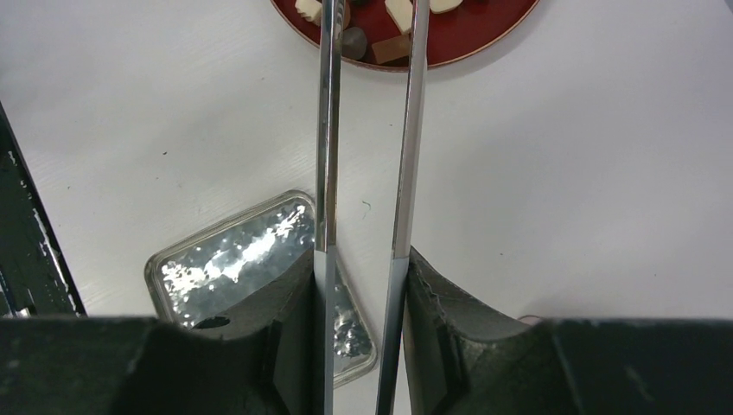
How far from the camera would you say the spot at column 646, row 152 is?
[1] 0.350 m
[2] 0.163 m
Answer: 1
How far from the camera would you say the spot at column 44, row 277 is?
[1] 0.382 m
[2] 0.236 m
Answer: 1
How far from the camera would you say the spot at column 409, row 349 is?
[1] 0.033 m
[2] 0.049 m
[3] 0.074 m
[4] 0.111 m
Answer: 4
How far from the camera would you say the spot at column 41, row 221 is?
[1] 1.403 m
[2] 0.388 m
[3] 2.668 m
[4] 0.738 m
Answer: 2
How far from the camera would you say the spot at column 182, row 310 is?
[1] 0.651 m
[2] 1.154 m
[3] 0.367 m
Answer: 3
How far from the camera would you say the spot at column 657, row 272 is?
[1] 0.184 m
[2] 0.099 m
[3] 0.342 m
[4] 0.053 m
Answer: 3
